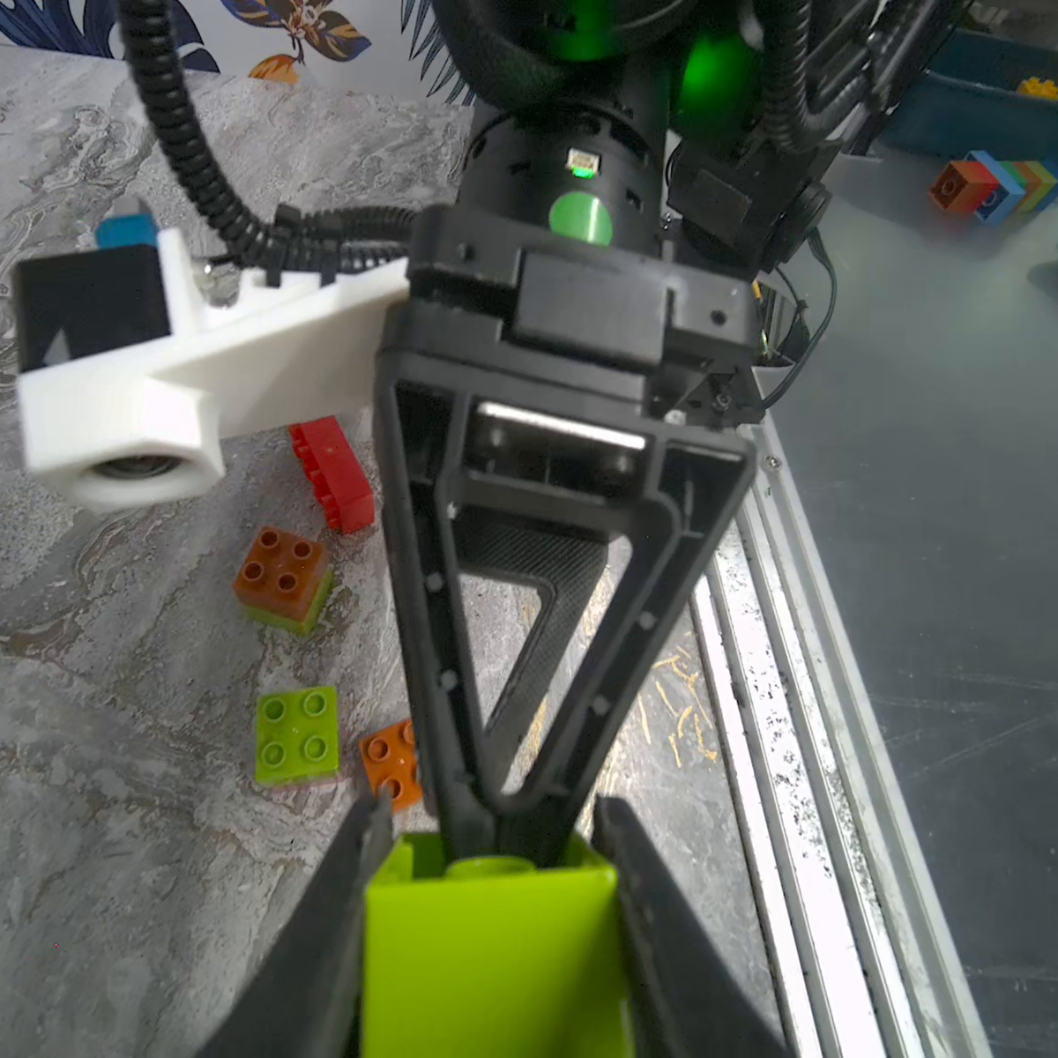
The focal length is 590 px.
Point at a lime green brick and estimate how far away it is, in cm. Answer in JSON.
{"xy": [301, 714], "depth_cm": 24.1}
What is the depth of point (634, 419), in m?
0.103
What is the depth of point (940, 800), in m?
0.300
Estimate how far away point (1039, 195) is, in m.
0.603
